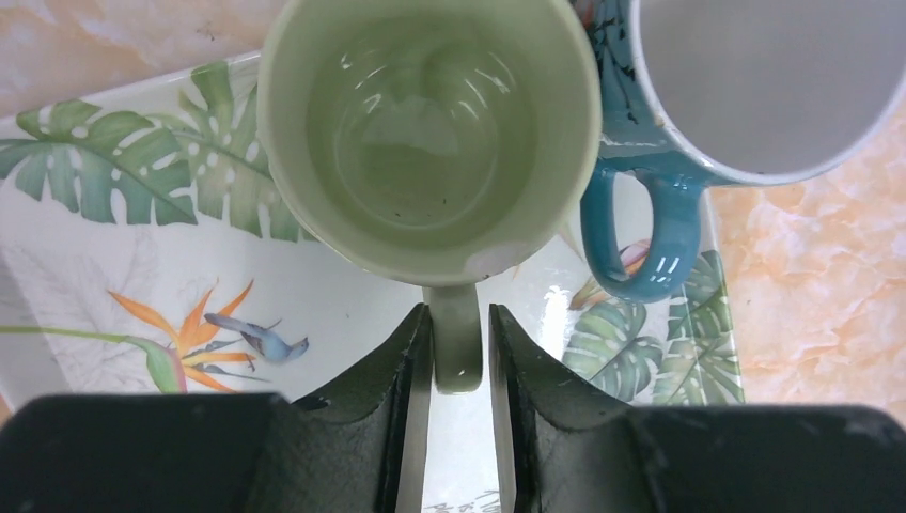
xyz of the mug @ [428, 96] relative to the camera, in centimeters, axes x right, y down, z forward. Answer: (-1.0, -5.2, 14.9)
